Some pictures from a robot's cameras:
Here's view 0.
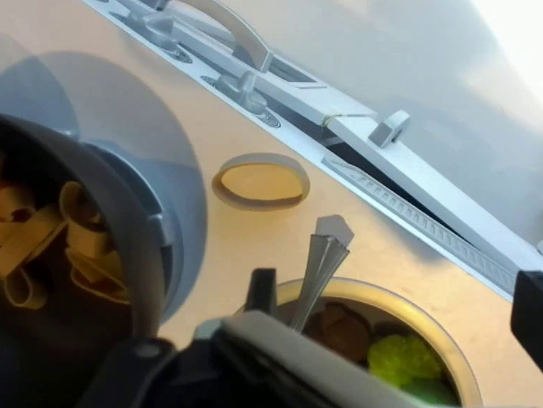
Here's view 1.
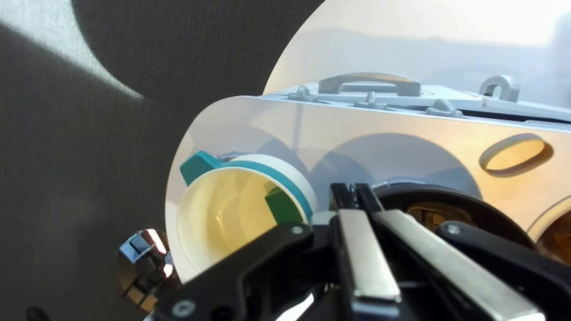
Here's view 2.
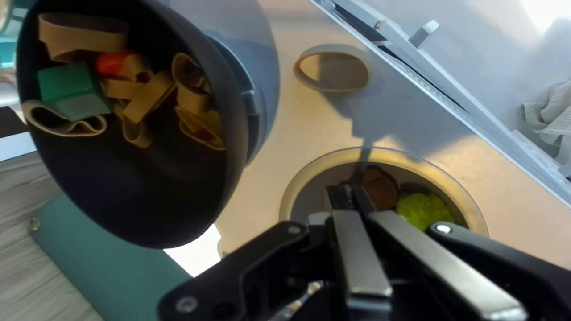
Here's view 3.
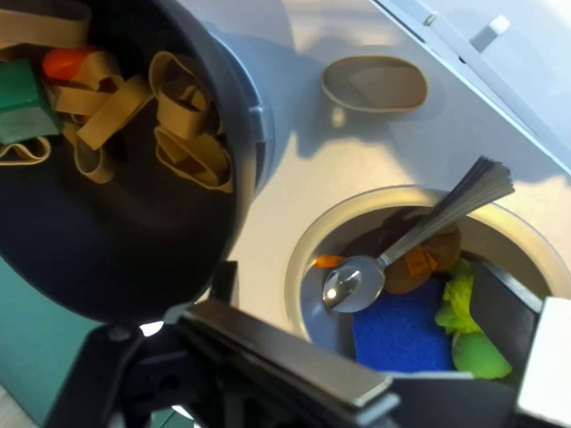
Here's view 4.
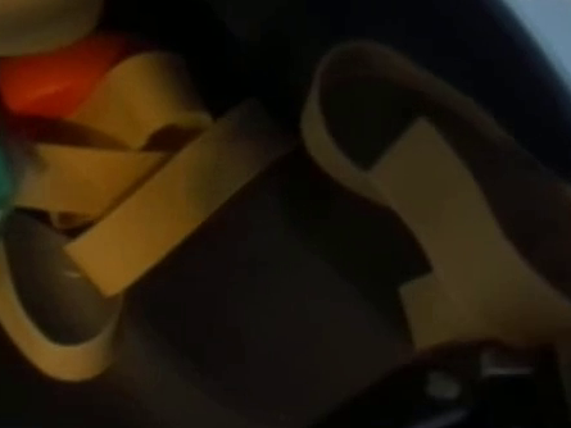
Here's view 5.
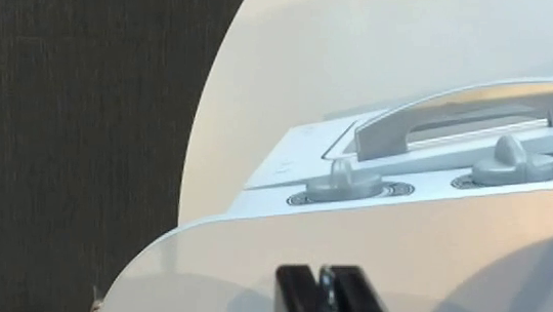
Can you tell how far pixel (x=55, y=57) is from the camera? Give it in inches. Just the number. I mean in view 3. 8.2
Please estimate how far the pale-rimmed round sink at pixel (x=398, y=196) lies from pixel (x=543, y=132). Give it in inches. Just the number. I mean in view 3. 4.7
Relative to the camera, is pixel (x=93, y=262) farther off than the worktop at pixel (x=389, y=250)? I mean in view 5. Yep
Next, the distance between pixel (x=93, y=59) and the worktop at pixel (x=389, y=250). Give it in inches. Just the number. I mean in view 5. 49.6
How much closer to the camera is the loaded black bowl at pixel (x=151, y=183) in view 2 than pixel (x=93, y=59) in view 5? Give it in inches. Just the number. 47.6
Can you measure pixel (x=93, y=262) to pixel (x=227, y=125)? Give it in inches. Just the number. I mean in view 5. 34.9
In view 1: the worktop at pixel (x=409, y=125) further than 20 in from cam Nope
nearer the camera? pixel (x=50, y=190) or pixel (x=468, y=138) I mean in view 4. pixel (x=468, y=138)
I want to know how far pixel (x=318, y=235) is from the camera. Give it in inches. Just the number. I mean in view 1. 4.7
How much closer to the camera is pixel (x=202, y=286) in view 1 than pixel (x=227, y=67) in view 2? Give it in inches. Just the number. 4.2
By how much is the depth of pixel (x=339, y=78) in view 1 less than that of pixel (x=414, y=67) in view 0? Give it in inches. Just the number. 9.6
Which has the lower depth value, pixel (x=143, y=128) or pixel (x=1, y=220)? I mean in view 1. pixel (x=143, y=128)
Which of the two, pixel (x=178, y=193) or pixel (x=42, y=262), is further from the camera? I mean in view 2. pixel (x=42, y=262)
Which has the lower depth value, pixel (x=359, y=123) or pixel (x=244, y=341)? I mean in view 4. pixel (x=359, y=123)
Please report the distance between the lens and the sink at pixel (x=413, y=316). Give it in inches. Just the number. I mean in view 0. 10.8
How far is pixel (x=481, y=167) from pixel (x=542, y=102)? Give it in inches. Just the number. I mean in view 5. 3.3
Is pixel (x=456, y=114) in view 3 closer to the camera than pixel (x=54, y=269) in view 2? Yep
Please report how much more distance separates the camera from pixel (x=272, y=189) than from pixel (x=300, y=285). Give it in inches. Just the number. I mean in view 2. 6.7
